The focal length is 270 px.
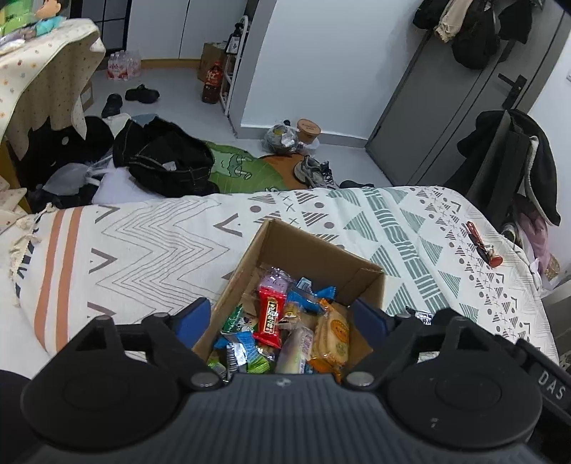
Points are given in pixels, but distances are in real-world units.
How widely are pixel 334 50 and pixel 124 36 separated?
2053 mm

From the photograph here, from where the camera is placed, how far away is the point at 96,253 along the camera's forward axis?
0.29 meters

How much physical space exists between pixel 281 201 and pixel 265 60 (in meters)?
0.96

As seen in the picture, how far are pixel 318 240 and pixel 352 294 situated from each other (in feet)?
0.30

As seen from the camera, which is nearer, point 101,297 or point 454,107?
point 101,297

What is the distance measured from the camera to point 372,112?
1.46 meters

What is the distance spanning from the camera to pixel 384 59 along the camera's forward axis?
3.793 ft

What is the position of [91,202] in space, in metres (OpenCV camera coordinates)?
(-0.628, -0.117, 0.701)

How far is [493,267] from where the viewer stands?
53.1 cm

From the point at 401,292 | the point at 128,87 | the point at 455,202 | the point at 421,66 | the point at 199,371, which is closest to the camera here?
the point at 199,371

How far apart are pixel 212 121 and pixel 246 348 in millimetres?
1409

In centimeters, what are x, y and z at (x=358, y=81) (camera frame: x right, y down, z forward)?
(42.0, -87.4, 125.2)

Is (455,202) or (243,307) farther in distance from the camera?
(455,202)

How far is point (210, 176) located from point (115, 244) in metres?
0.83

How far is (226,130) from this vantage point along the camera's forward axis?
134.1 cm

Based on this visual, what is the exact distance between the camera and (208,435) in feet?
0.13

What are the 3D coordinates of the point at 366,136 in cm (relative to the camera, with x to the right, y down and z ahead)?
(55.7, -67.8, 162.2)

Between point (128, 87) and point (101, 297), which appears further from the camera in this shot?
point (128, 87)

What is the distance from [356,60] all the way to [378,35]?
19.6 cm

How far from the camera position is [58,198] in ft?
2.28

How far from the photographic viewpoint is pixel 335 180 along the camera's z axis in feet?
4.43

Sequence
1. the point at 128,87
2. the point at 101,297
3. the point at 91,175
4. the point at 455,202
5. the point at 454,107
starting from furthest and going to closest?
the point at 128,87, the point at 454,107, the point at 91,175, the point at 455,202, the point at 101,297

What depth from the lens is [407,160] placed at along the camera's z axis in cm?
140.6
